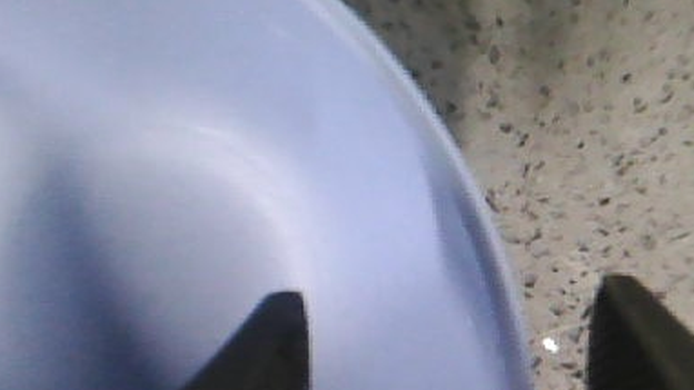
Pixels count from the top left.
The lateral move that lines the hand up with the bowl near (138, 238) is 2.4 in to the left.
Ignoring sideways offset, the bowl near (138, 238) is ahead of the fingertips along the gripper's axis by 2.2 in.
